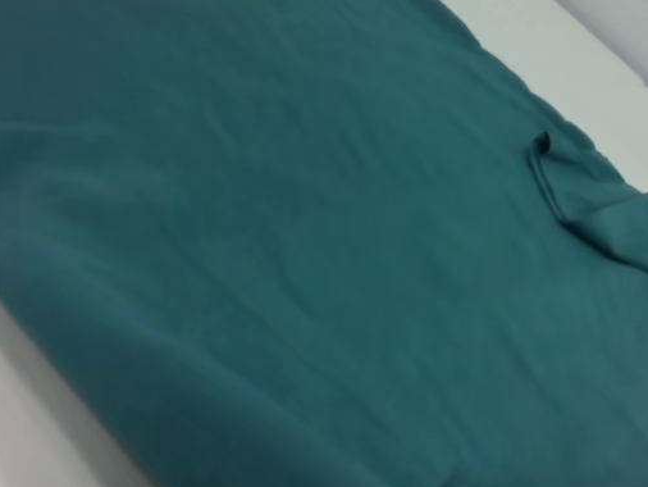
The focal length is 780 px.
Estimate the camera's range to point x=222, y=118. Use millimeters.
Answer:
384 mm
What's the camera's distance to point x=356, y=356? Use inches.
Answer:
11.8 in
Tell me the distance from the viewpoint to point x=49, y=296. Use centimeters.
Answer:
24.7 cm
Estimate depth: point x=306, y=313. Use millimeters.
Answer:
303 mm
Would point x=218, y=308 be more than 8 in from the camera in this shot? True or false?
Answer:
true
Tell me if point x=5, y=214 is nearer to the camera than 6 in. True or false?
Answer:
false
